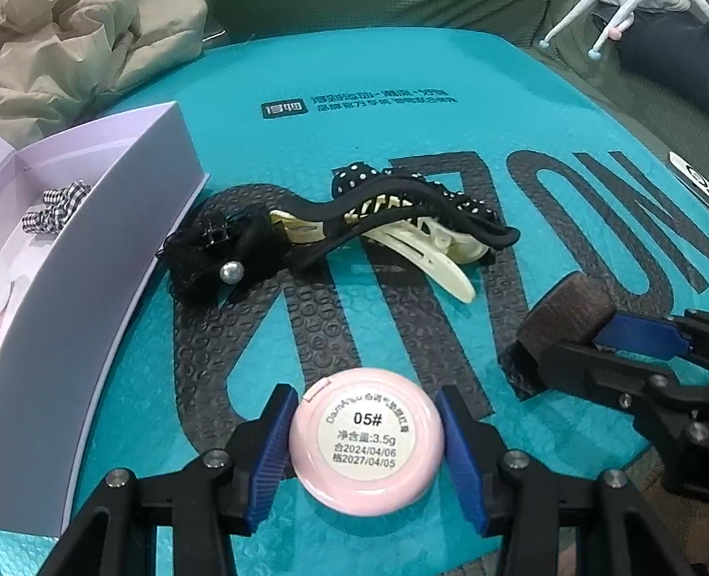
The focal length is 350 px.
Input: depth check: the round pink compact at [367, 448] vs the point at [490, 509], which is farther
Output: The more distant is the round pink compact at [367, 448].
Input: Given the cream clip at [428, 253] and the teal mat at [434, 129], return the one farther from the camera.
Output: That would be the teal mat.
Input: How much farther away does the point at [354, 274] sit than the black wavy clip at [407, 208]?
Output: By about 0.9 inches.
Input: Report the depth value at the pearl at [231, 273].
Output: It's about 6.0 inches away.
